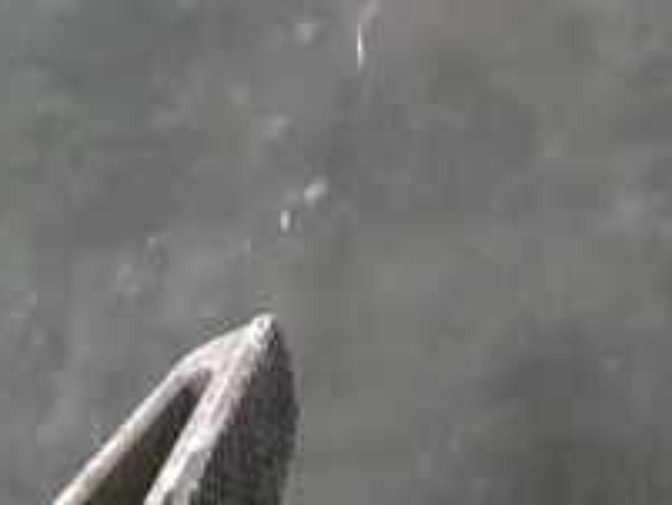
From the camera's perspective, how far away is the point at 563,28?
24.3 centimetres

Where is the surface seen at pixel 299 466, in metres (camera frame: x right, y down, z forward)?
(-0.006, 0.041, 0.209)

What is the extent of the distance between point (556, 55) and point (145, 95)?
92 mm

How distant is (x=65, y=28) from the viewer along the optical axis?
0.28 m

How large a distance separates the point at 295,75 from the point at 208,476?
163 millimetres

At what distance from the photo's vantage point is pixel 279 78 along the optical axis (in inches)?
10.08

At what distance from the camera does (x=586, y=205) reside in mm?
219

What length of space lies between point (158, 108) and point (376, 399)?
0.09m

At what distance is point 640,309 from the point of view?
204mm

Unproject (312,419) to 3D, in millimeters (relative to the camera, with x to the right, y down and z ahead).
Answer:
(-4, 32, 213)

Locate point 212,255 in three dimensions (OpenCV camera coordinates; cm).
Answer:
(-2.4, 0.1, 23.7)

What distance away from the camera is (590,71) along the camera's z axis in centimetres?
23.6

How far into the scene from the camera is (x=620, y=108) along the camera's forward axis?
229 mm

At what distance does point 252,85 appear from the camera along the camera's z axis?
0.26 m

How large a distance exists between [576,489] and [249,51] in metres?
0.13

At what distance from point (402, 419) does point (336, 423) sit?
13 mm

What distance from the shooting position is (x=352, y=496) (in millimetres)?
202
